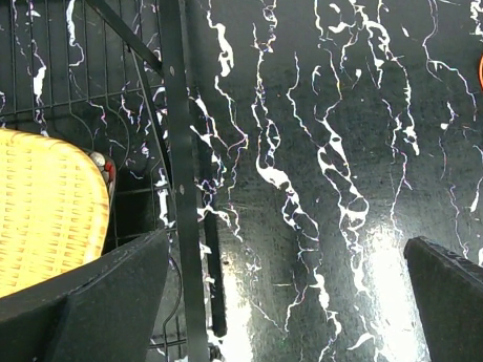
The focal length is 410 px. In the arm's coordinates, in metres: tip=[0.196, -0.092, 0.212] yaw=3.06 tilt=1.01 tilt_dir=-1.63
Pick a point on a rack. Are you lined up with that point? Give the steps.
Rack: at (70, 51)
Where the gripper would land if it went straight down: (298, 249)
Error right in the image ≈ -0.217 m
Error up in the image ≈ 0.181 m
Image right, in the arm's axes = (cos(yaw), sin(yaw)) = (cos(3.06), sin(3.06)) = (-0.997, 0.082)
Image up, in the arm's axes = (-sin(yaw), cos(yaw)) = (-0.082, -0.997)
Move = error right * image right + error up * image up = -0.217 * (-0.997, 0.082) + 0.181 * (-0.082, -0.997) = (0.202, -0.198) m
New position = tip + move = (0.196, -0.092) + (0.202, -0.198) = (0.398, -0.290) m
Length of the move = sqrt(0.202^2 + (-0.198)^2) = 0.283 m
Lined up (within 0.02 m)? 0.283 >= 0.02, so no
